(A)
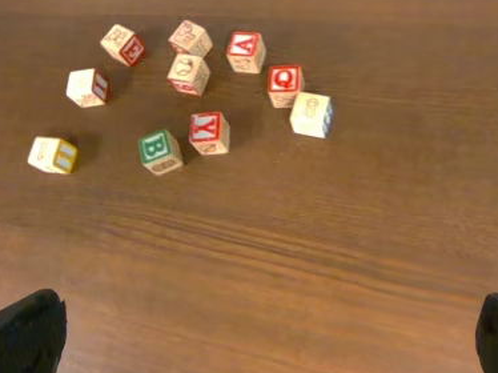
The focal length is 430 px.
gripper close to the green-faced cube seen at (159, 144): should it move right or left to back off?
right
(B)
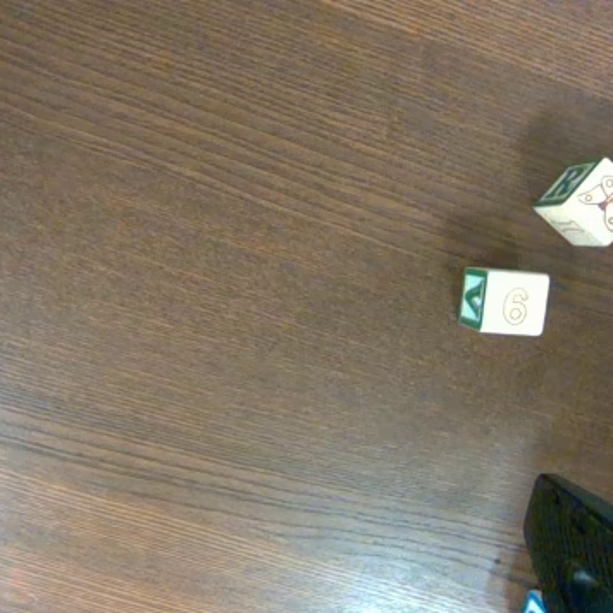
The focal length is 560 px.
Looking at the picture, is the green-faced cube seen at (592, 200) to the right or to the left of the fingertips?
right
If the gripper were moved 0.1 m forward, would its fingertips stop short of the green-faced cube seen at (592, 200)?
yes
